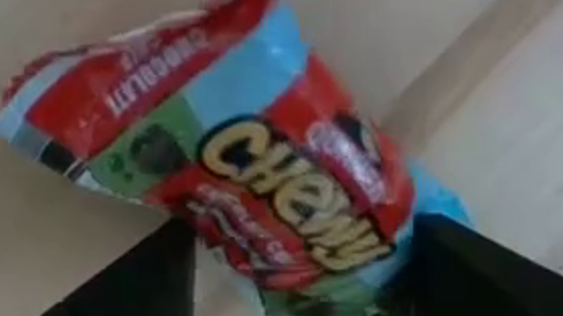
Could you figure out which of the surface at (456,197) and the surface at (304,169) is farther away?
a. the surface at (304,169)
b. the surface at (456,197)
b. the surface at (456,197)
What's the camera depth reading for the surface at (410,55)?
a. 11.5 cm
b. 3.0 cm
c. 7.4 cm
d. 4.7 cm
a. 11.5 cm
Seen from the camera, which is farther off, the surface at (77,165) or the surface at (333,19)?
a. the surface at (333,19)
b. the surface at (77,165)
a. the surface at (333,19)
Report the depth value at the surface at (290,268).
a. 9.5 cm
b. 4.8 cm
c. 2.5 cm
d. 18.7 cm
a. 9.5 cm
